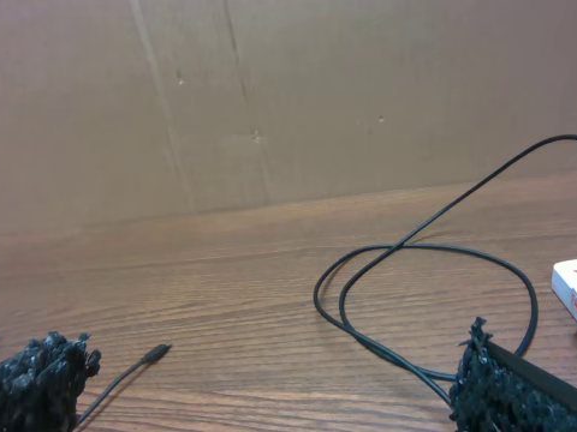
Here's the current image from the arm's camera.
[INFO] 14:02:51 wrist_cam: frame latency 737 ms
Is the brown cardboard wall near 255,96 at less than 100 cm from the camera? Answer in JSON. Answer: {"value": true}
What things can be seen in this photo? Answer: A black cable, a wood-grain surface, a plain tan backdrop, part of a white object at the right edge, and two dark, rough-textured gripper fingers.
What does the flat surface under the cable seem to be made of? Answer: It seems to be made of wood, or something with a wood-grain finish.
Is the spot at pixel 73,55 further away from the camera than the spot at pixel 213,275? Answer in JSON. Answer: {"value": true}
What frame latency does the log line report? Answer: 737 ms
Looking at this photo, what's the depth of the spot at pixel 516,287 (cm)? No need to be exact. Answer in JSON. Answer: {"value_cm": 37}
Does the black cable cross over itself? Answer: Yes, the cable loops around and crosses over itself.
